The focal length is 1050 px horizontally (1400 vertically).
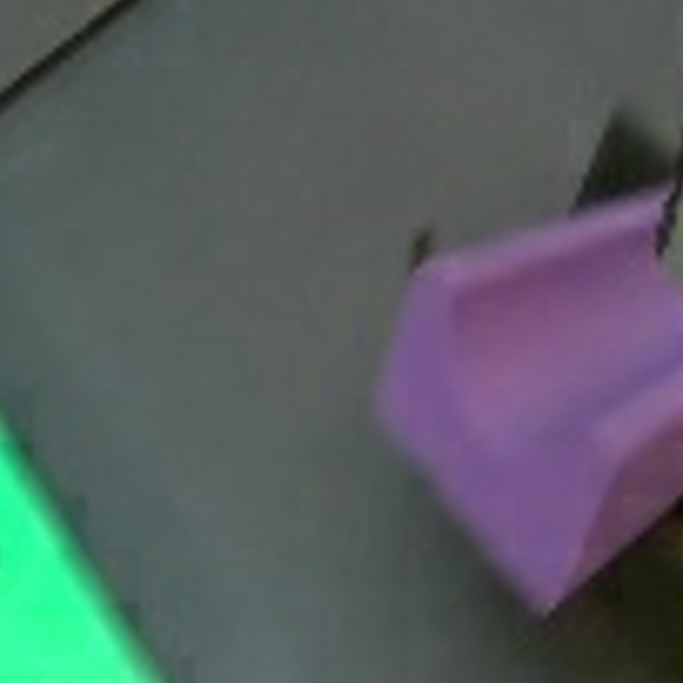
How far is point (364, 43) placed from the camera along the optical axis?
451mm

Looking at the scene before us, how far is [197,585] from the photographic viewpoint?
0.357m

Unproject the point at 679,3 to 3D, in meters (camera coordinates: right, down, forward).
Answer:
(0.148, -0.111, 0.443)

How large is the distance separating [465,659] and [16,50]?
0.886 feet

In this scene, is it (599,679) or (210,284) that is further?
(210,284)

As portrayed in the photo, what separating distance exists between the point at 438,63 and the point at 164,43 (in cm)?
12.3

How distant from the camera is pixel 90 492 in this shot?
1.231ft

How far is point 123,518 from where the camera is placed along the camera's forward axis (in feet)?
1.214

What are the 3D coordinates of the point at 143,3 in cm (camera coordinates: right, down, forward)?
(-9.0, -11.7, 47.5)

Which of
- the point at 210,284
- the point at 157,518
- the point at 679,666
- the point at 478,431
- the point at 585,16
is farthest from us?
the point at 585,16

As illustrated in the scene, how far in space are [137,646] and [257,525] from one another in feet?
0.157

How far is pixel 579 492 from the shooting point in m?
0.229

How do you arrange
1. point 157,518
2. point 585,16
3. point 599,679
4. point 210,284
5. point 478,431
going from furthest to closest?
1. point 585,16
2. point 210,284
3. point 157,518
4. point 599,679
5. point 478,431

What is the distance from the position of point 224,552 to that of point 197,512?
0.015 meters

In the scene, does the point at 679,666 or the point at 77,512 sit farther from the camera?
the point at 77,512

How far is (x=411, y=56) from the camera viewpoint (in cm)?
44.5

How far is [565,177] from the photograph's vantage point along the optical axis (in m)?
0.410

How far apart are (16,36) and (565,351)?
0.279 metres

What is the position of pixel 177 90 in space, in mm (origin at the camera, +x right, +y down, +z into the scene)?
(-71, -82, 450)

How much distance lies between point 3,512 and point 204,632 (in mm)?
72

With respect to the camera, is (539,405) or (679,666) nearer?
(539,405)

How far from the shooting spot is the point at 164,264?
413 millimetres

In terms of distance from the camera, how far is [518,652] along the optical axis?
1.104 feet
